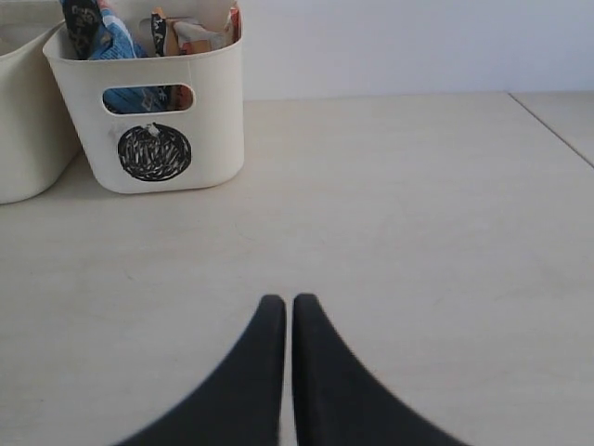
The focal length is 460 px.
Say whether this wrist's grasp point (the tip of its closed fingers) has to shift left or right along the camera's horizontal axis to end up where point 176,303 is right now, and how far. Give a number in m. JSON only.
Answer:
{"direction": "left", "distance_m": 0.091}

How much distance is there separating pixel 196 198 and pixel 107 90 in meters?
0.131

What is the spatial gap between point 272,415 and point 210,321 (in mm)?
282

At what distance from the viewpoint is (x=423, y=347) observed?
31.6cm

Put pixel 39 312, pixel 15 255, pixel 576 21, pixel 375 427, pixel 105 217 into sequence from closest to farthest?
pixel 375 427, pixel 39 312, pixel 15 255, pixel 105 217, pixel 576 21

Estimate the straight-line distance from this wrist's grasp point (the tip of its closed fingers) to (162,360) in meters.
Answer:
0.222

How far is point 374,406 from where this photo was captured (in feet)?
0.227

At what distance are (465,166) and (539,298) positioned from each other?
195mm

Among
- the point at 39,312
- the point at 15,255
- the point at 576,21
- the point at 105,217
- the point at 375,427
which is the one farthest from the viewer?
the point at 576,21

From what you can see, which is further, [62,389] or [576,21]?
[576,21]

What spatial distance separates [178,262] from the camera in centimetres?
38.8

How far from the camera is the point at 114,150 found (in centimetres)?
43.1

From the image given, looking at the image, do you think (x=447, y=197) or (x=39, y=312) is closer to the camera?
(x=39, y=312)

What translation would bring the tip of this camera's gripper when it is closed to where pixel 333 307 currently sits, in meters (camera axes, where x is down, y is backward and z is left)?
(0.046, -0.226, -0.029)

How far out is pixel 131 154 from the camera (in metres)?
0.436

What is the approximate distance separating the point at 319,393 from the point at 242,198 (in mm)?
398

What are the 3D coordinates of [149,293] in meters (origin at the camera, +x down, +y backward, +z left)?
(0.070, -0.361, 0.115)

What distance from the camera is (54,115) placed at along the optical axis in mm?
475

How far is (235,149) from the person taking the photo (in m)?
0.473

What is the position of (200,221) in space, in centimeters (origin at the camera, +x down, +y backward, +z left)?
(1.6, -43.5, 9.0)

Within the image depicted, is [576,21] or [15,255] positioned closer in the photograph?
[15,255]

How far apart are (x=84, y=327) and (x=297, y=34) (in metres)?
0.450

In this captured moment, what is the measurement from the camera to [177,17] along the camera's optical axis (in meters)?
0.590

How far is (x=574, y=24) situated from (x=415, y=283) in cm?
49.2

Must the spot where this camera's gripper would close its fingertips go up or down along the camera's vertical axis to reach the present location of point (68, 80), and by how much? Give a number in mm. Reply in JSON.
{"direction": "up", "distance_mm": 137}

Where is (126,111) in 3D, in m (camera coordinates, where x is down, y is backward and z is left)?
(-0.090, -0.445, 0.164)

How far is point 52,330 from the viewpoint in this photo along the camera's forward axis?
33.2cm
